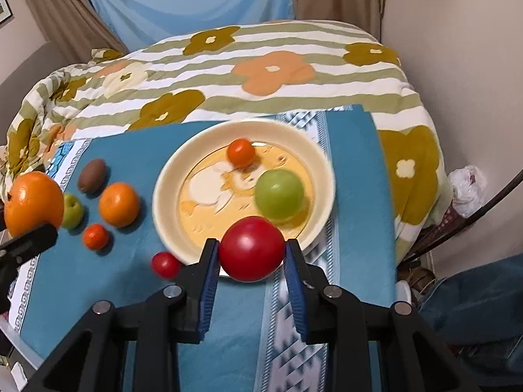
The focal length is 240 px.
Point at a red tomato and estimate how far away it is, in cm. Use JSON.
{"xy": [252, 249], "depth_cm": 10.5}
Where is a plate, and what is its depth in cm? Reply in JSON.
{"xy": [276, 133], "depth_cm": 29.8}
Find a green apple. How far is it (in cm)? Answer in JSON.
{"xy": [73, 208], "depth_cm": 27.9}
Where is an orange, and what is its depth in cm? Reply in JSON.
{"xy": [118, 205], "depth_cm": 25.7}
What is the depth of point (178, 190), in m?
0.287
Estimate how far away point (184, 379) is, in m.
0.173
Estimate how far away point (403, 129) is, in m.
0.496
